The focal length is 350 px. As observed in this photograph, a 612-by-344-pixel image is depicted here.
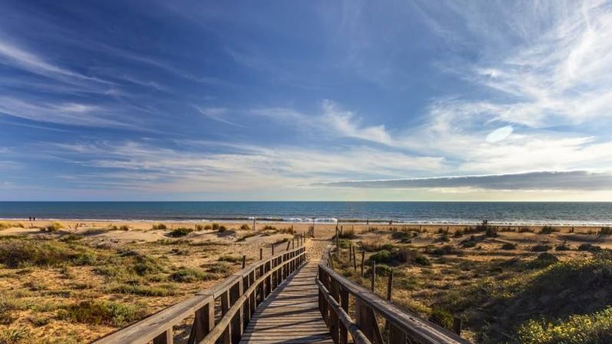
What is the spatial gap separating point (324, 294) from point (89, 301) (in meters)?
7.50

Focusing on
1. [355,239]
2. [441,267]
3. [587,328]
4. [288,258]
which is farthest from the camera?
[355,239]

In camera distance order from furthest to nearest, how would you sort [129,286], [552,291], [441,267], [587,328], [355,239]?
[355,239]
[441,267]
[129,286]
[552,291]
[587,328]

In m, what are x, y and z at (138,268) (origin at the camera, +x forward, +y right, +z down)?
(15.38, -7.37, 4.25)

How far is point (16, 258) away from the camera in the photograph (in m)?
15.8

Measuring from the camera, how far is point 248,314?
6.98 meters

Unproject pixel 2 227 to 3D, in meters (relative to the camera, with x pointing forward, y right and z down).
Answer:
(37.28, -32.34, 5.96)

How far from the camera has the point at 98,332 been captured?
26.1 feet

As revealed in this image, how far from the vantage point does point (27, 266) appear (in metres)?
14.9

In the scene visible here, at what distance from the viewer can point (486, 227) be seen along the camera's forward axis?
40.1 metres

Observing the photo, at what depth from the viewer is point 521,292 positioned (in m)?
10.1

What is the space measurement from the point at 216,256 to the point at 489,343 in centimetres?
1833

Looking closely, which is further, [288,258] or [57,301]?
[288,258]

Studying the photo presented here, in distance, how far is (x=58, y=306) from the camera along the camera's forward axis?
937cm

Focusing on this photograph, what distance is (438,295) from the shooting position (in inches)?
506

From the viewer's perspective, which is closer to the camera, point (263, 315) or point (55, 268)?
point (263, 315)

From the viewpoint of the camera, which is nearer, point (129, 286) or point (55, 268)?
point (129, 286)

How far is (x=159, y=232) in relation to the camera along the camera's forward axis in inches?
1515

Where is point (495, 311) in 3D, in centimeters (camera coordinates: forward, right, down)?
(979, 531, 391)

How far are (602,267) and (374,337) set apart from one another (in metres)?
7.98

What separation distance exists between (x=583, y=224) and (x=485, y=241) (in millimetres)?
46731

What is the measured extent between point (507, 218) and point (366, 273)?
239ft

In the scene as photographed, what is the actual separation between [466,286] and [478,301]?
310cm
